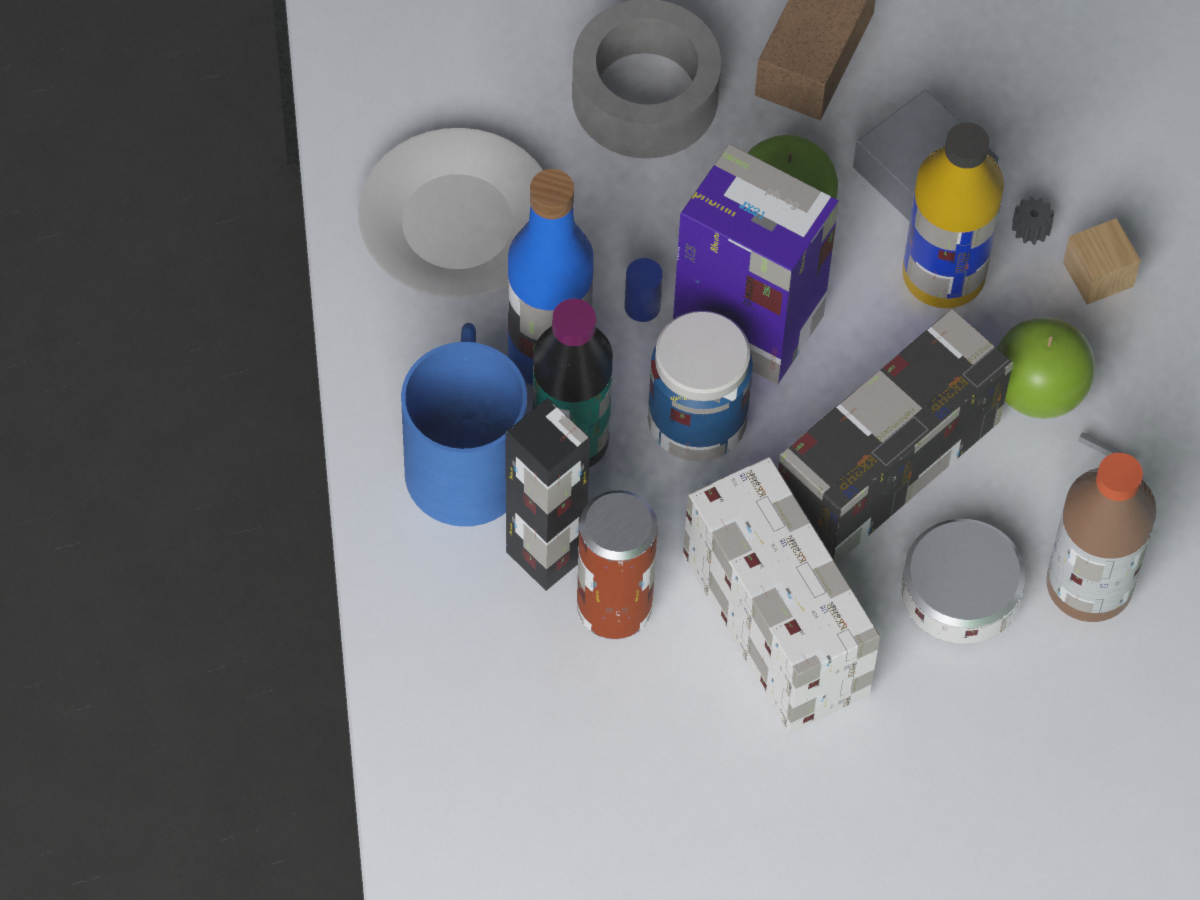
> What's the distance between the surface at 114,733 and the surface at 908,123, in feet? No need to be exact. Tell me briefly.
~3 feet
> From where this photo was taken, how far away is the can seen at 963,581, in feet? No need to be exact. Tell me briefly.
Roughly 10 feet.
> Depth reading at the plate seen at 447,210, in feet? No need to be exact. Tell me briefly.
Depth: 10 feet.
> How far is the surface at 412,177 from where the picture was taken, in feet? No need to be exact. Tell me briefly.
10 feet from the camera.
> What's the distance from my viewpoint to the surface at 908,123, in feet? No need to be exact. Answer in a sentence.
The depth is 10 feet.
